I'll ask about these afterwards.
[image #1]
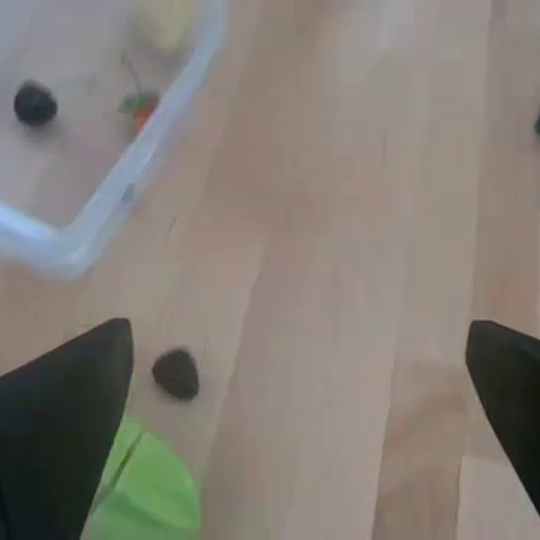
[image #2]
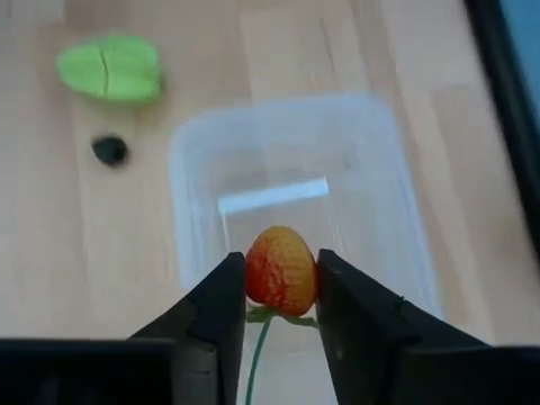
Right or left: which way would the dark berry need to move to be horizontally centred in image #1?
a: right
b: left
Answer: a: right
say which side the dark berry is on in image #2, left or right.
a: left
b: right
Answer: a: left
